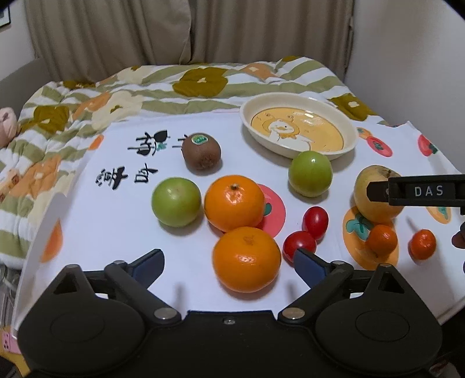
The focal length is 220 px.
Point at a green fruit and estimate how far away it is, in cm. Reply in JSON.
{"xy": [176, 201], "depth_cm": 20.3}
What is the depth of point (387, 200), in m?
0.149
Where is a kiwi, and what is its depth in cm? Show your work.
Position in the image: (201, 155)
Edge pixels: (184, 158), (219, 144)
Apparent size = sqrt((219 - 184)^2 + (158 - 144)^2) = 38 px
Real size ≈ 4.9 cm
Distance = focal length * real size / apparent size = 220 * 4.9 / 38 = 28.4 cm
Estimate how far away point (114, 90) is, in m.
0.876
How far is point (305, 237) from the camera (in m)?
0.196
